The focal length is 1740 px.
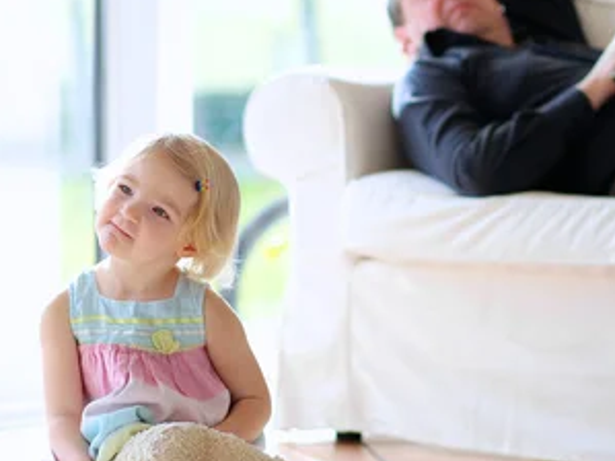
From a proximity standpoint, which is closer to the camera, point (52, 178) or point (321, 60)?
point (52, 178)

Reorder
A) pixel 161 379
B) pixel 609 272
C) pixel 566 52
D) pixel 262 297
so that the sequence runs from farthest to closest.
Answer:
pixel 262 297, pixel 566 52, pixel 609 272, pixel 161 379

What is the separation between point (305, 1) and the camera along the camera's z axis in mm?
4554

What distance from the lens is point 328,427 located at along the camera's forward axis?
9.98ft

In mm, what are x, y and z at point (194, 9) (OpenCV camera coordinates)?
(-256, -501, 3945)

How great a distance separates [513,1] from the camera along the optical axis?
3.47 metres

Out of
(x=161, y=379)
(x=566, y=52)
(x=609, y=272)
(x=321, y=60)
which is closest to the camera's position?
(x=161, y=379)

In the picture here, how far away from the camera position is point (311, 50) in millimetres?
4644

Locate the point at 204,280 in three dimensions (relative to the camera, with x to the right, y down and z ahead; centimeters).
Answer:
(-14, 7, 231)

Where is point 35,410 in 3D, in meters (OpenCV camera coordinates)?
(-0.54, 0.36, 3.43)

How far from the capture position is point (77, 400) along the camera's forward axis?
2.23 meters

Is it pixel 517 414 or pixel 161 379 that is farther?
pixel 517 414

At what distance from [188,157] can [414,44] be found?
4.11 ft

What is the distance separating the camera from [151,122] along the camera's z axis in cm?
371

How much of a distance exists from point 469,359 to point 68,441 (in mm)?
922

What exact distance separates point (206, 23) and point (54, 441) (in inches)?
92.3

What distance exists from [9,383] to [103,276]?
4.26ft

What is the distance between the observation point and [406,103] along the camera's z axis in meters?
3.04

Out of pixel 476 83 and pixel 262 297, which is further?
pixel 262 297

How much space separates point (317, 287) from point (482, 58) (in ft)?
1.76

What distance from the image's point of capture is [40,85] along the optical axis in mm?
3619

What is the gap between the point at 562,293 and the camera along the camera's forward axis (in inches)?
110

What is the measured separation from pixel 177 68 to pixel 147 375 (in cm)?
162
